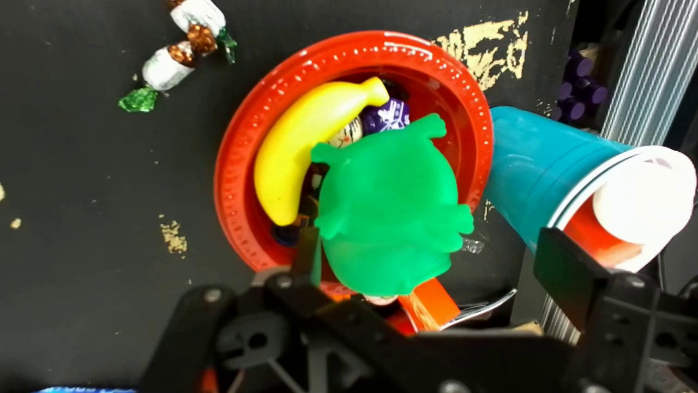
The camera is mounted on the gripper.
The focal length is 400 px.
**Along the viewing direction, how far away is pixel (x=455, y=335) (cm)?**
9.6cm

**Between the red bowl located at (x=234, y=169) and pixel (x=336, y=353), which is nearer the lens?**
pixel (x=336, y=353)

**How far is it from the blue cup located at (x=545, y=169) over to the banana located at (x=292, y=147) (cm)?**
13.7cm

